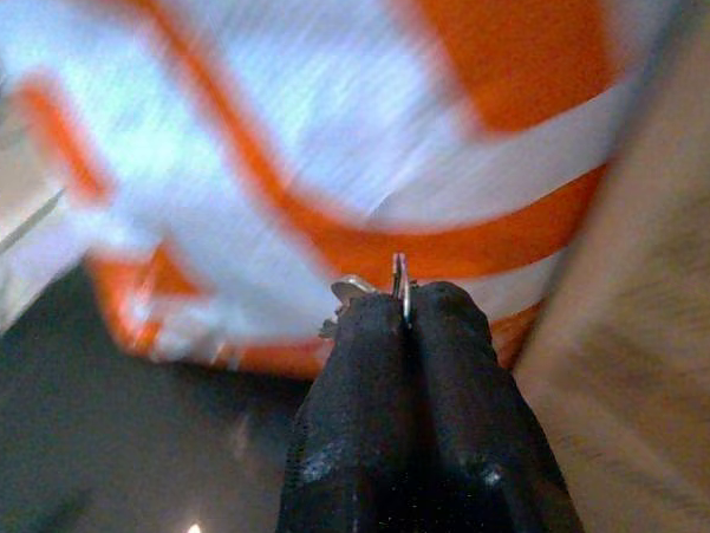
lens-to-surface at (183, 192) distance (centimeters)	19
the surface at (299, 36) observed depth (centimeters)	13
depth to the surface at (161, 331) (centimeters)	27
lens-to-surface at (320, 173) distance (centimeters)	16
